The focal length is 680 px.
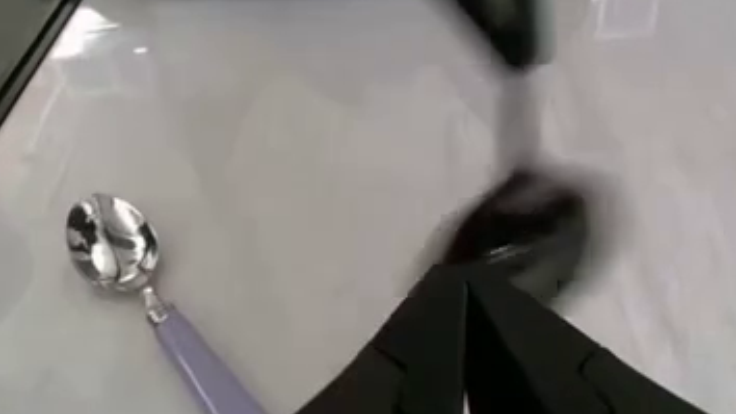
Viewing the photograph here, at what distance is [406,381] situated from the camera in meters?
0.068

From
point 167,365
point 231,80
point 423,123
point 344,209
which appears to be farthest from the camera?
point 231,80

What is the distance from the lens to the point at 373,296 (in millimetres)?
272

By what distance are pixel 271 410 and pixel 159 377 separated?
47 mm

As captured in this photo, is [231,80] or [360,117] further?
[231,80]

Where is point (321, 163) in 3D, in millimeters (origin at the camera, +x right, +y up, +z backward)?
(-22, 21, -331)

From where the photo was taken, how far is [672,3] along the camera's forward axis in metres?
0.397

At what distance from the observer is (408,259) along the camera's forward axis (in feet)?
0.932

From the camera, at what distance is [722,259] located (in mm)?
265

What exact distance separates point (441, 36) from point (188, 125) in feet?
0.508

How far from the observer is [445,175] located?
0.315 metres

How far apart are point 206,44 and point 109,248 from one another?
0.558 feet

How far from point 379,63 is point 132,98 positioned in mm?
141

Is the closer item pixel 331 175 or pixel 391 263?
pixel 391 263

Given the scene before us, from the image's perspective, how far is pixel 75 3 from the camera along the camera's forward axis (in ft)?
1.549

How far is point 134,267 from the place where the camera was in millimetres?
291

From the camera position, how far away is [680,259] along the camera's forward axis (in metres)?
0.268

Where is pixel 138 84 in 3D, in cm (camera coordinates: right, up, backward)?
(-13.3, 7.1, -39.5)

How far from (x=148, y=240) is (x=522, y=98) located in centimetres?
19.6

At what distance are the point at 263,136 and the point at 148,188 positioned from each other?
0.202ft

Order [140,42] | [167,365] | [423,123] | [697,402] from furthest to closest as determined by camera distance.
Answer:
[140,42] → [423,123] → [167,365] → [697,402]

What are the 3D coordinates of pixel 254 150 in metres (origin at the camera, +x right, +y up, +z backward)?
(-0.056, 0.028, -0.342)

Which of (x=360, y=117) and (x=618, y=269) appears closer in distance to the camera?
(x=618, y=269)
